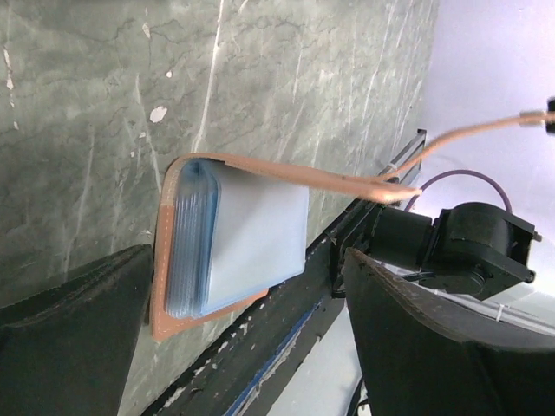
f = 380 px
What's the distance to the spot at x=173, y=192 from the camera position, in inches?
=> about 5.9in
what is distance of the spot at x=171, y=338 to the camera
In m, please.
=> about 0.178m
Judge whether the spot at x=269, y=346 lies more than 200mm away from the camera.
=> yes
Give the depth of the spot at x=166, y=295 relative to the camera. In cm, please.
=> about 15.7cm
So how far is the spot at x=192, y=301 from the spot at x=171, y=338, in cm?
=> about 3.8cm
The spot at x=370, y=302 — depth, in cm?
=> about 11.2cm
